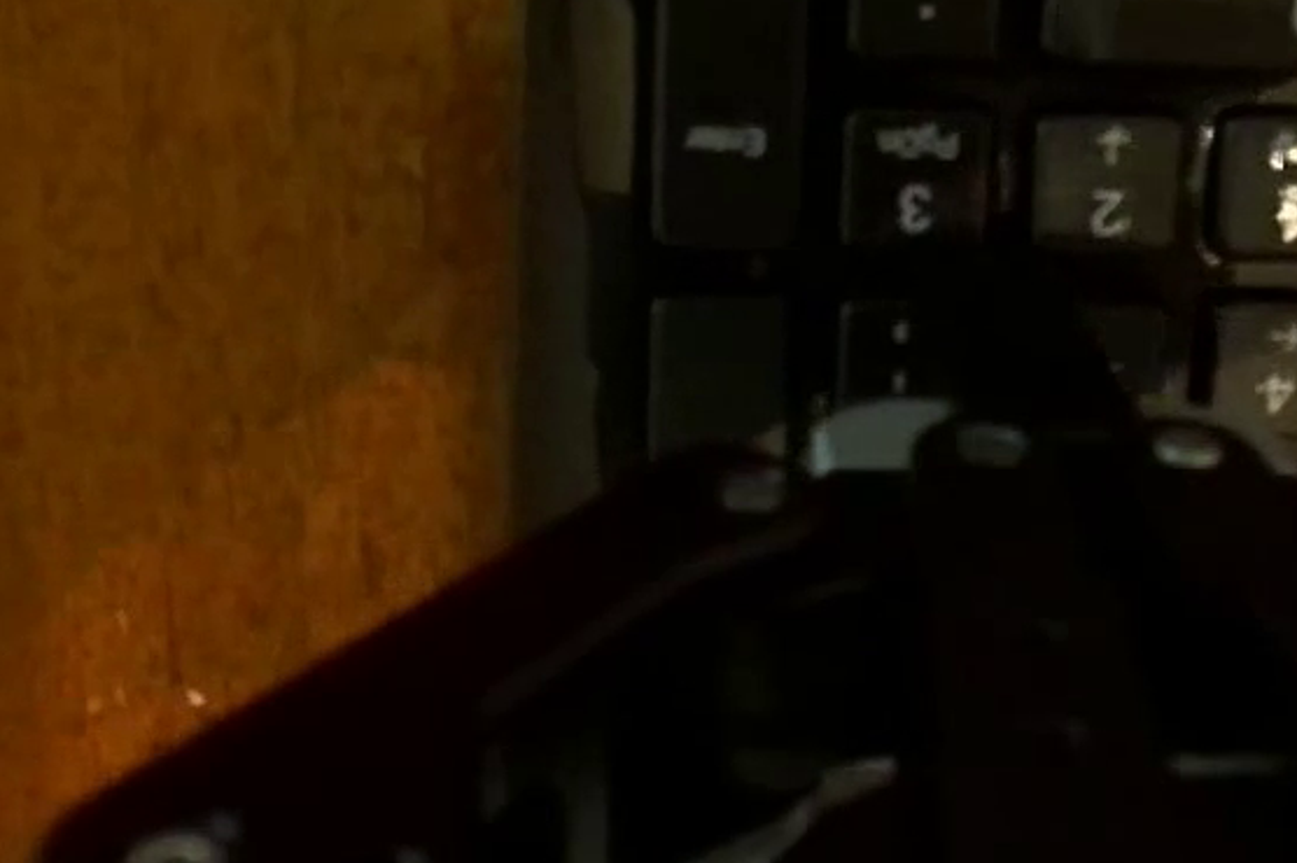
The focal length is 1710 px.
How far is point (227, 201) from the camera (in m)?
0.186
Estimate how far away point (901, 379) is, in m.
0.171
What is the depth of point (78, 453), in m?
0.193
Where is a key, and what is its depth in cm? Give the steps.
Position in the image: (1102, 180)
Edge pixels: (1032, 177), (1181, 184)
Size in the image = √((1181 − 1032)² + (184 − 177)²) = 149 px
True size ≈ 1.5 cm
Depth = focal length × true size ÷ size in the image = 1710 × 1.5 ÷ 149 = 17.2 cm
